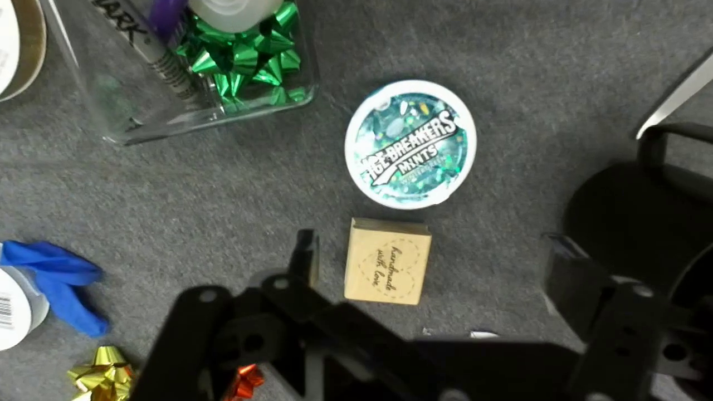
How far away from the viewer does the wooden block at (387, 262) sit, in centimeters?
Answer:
around 26.3 cm
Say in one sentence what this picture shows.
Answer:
It shows a view from above of small craft items and everyday objects spread over a dark grey surface, with black gripper parts at the bottom edge.
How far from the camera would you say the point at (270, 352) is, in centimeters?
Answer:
around 11.6 cm
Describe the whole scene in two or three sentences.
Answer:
A dark grey surface holds a round mints container and a small wooden block near the middle, with a clear plastic container of a marker and green bows at the top left. Something blue and a gold bow lie toward the lower left, and a black object with a handle is on the right. Black gripper parts reach in from the bottom.
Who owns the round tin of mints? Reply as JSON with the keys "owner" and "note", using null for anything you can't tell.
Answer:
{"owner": null, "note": "The photo doesn't show who owns the tin, so I can't tell."}
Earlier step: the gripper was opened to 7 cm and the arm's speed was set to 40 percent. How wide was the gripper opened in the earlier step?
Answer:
7 cm
